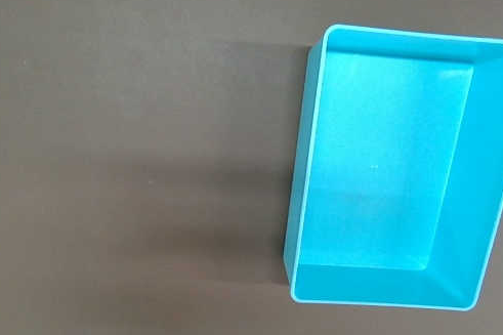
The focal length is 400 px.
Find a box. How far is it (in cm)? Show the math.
Position in the image: (492, 165)
Opposite edges: (395, 305), (427, 34)
Size in pixels = sqrt((427 - 395)^2 + (305 - 34)^2) = 273 px
Actual size ≈ 32.2 cm
Distance = focal length * actual size / size in pixels = 400 * 32.2 / 273 = 47.2 cm
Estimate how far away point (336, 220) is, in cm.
56.9
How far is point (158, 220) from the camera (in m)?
0.56
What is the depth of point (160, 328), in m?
0.61
